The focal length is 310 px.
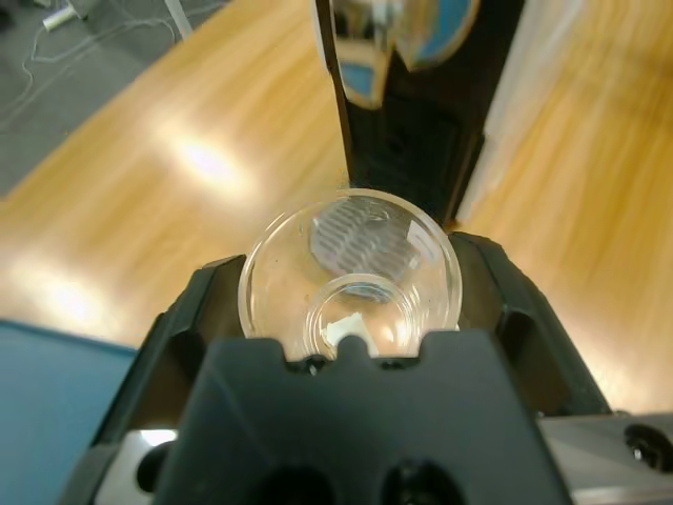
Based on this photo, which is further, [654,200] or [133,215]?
[133,215]

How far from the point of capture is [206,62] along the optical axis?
0.371 metres

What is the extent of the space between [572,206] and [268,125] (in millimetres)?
288

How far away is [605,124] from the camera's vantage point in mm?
280

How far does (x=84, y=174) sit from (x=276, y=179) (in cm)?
20.8

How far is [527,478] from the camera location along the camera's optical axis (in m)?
0.039

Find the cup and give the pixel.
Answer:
(352, 275)

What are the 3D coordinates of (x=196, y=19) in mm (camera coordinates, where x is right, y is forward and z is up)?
(-847, 1769, 1456)

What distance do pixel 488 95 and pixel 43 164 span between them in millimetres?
442

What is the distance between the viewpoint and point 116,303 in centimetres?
25.9

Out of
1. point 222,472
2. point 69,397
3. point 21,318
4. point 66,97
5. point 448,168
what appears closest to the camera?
point 222,472

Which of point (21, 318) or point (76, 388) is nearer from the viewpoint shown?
point (76, 388)

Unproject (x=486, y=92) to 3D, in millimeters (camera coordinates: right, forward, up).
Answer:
(60, 130, 76)

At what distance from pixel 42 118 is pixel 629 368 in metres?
2.373

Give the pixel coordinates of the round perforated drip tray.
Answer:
[363,240]

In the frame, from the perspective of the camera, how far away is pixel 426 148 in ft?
0.577

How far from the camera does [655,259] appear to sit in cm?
22.8

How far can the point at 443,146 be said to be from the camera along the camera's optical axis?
16.8 centimetres

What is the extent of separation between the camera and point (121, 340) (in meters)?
0.246
